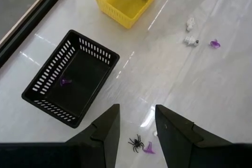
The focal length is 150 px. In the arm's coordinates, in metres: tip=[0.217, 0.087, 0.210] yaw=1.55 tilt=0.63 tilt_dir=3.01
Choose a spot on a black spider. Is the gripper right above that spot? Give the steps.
Black spider: at (137, 141)
Where the gripper would land: (121, 122)
Gap right in the image ≈ 0.032 m
Gap up in the image ≈ -0.039 m
Image right, in the arm's axes = (cos(yaw), sin(yaw)) = (cos(1.55), sin(1.55)) = (0.021, 1.000)
Image up, in the arm's axes = (-sin(yaw), cos(yaw)) = (-1.000, 0.021)
Move = gap right × image right + gap up × image up = 0.032 × (0.021, 1.000) + (-0.039) × (-1.000, 0.021) = (0.040, 0.031) m
New position = tip + move = (0.217, 0.087) + (0.040, 0.031) = (0.257, 0.118) m
Distance to move = √(0.040² + 0.031²) = 0.051 m
Lined up (within 0.02 m)? 0.051 ≥ 0.02, so no
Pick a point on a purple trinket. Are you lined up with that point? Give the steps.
Purple trinket: at (150, 148)
Where the gripper would land: (121, 122)
Gap right in the image ≈ 0.058 m
Gap up in the image ≈ -0.053 m
Image right, in the arm's axes = (cos(yaw), sin(yaw)) = (cos(1.55), sin(1.55)) = (0.021, 1.000)
Image up, in the arm's axes = (-sin(yaw), cos(yaw)) = (-1.000, 0.021)
Move = gap right × image right + gap up × image up = 0.058 × (0.021, 1.000) + (-0.053) × (-1.000, 0.021) = (0.054, 0.057) m
New position = tip + move = (0.217, 0.087) + (0.054, 0.057) = (0.271, 0.144) m
Distance to move = √(0.054² + 0.057²) = 0.079 m
Lined up (within 0.02 m)? 0.079 ≥ 0.02, so no
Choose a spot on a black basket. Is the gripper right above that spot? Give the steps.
Black basket: at (48, 78)
Where the gripper would land: (121, 122)
Gap right in the image ≈ -0.144 m
Gap up in the image ≈ 0.080 m
Image right, in the arm's axes = (cos(yaw), sin(yaw)) = (cos(1.55), sin(1.55)) = (0.021, 1.000)
Image up, in the arm's axes = (-sin(yaw), cos(yaw)) = (-1.000, 0.021)
Move = gap right × image right + gap up × image up = -0.144 × (0.021, 1.000) + 0.080 × (-1.000, 0.021) = (-0.083, -0.142) m
New position = tip + move = (0.217, 0.087) + (-0.083, -0.142) = (0.134, -0.055) m
Distance to move = √((-0.083)² + (-0.142)²) = 0.164 m
Lined up (within 0.02 m)? 0.164 ≥ 0.02, so no
